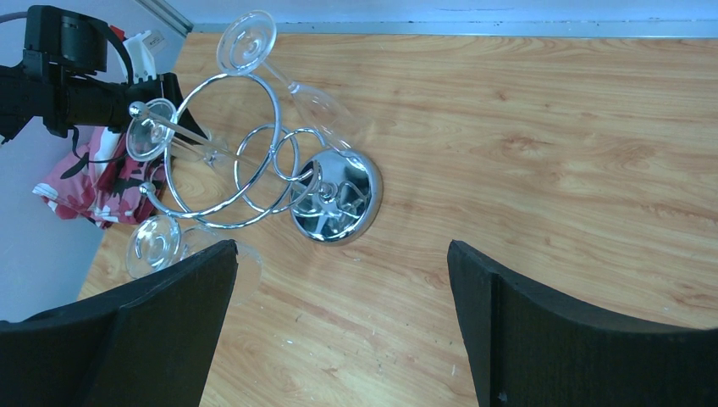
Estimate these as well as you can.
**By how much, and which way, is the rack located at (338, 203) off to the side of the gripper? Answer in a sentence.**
Compared with the fingertips, the rack located at (338, 203) sits off to the side by 1.9 centimetres to the left.

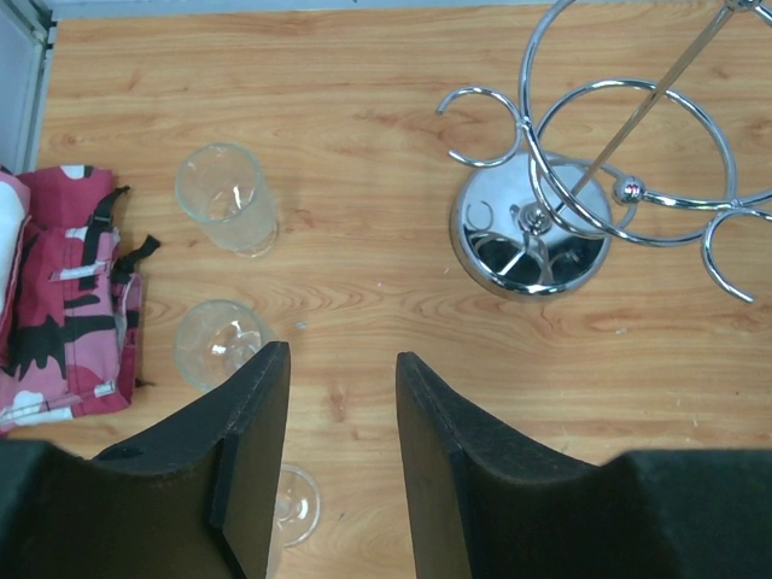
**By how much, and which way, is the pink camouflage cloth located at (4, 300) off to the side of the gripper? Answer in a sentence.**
Compared with the fingertips, the pink camouflage cloth located at (4, 300) sits off to the side by 28.9 centimetres to the left.

